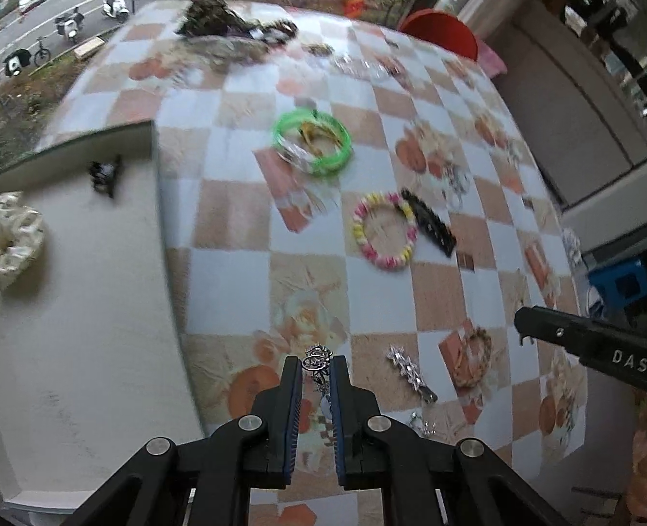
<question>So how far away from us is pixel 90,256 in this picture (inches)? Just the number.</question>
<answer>7.4</answer>
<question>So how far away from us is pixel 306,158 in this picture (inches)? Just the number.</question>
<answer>10.5</answer>
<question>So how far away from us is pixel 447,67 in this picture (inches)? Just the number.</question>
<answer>18.8</answer>
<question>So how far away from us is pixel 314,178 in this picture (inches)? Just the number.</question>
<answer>11.0</answer>
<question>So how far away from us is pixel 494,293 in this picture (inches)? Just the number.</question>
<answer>11.8</answer>
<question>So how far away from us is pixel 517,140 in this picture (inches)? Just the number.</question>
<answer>17.4</answer>
